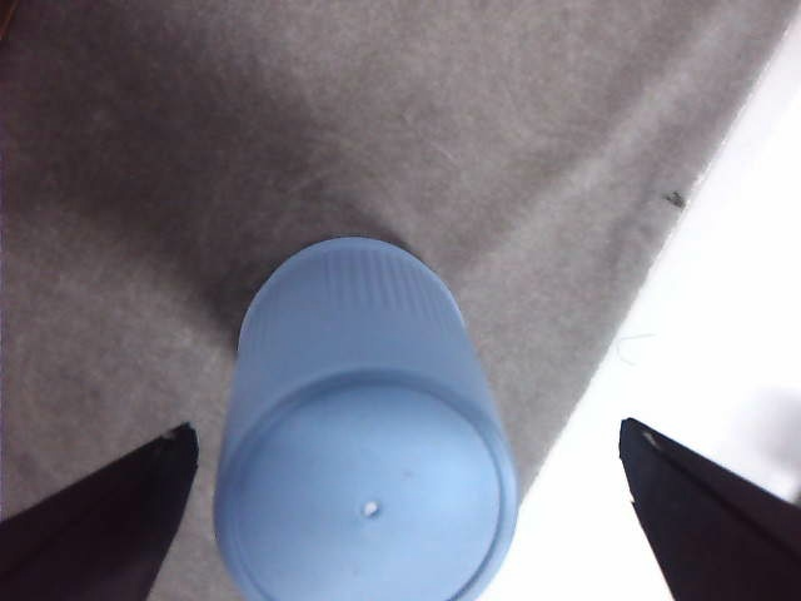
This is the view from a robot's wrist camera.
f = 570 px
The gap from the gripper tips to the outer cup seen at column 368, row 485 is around 0.022 m.
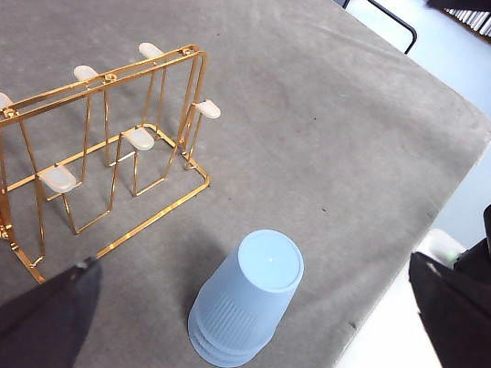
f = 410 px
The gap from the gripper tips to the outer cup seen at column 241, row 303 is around 0.236 m.
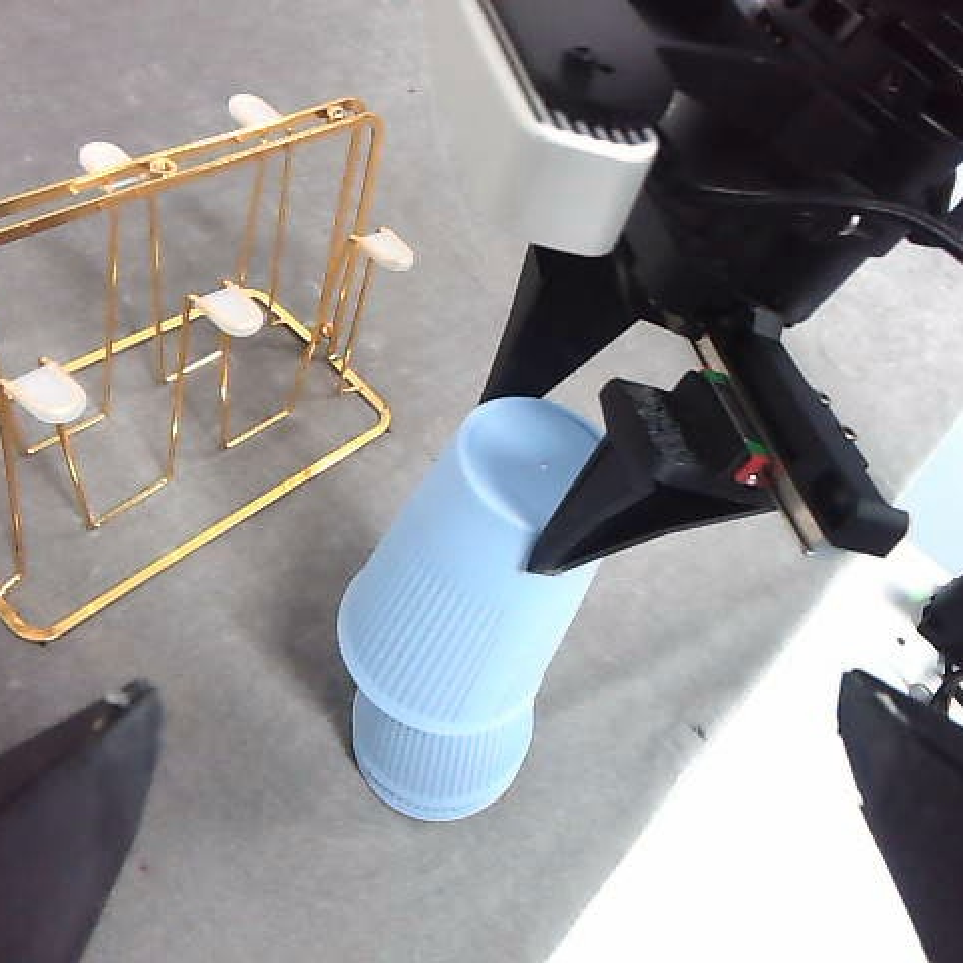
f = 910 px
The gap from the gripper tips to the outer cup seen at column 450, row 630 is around 0.189 m.
